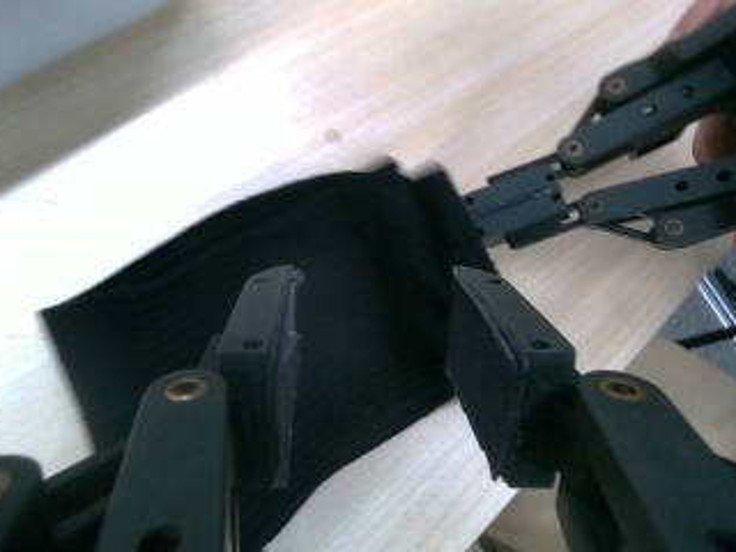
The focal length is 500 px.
nearer the camera? the point at [77, 208] or the point at [394, 468]
Reply in plain English.
Answer:
The point at [77, 208], it seems.
What's the depth of the point at [622, 212] in this frame in m? Reply in plain English.
Answer:
0.17 metres, roughly.
Estimate the camera's range to the point at [348, 274]. Measure in m. Reply in plain English.
Answer:
Roughly 0.18 metres from the viewpoint.
The point at [272, 196] further away than the point at [454, 399]?
Answer:
No.
